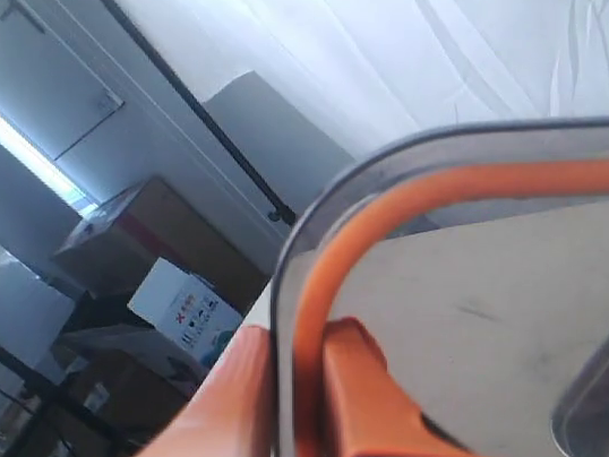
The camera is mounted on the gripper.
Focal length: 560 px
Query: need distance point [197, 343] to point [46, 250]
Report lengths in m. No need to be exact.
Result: 1.7
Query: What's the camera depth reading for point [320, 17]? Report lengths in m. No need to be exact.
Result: 0.7
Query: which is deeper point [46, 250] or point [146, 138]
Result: point [46, 250]
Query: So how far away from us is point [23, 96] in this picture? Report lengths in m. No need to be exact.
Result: 2.1
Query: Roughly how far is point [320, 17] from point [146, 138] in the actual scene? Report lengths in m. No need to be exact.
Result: 1.3
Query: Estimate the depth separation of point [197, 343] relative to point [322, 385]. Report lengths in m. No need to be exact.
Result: 1.7
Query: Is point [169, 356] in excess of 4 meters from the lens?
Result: Nope.
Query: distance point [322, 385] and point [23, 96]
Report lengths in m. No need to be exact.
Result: 2.3
